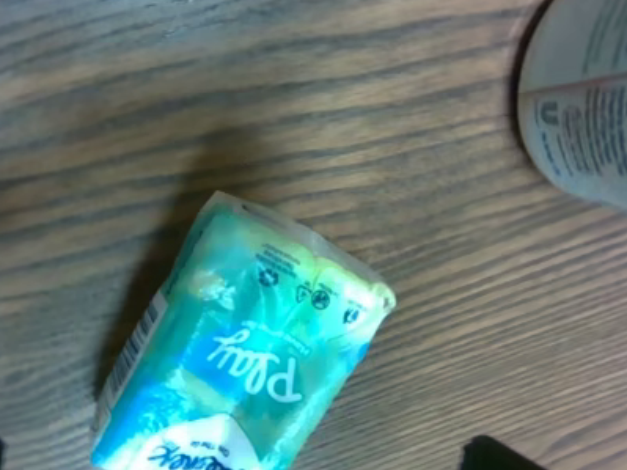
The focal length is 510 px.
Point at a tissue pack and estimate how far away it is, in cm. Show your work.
Location: (242, 362)
Edge pixels: (145, 315), (322, 414)
Size in the image = √((322 - 145)² + (414 - 315)²) = 203 px
Actual size ≈ 4.8 cm
Distance = focal length × actual size / size in the image = 510 × 4.8 / 203 = 12.1 cm
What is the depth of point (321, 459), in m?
0.173
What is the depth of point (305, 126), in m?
0.133
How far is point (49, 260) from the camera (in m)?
0.133
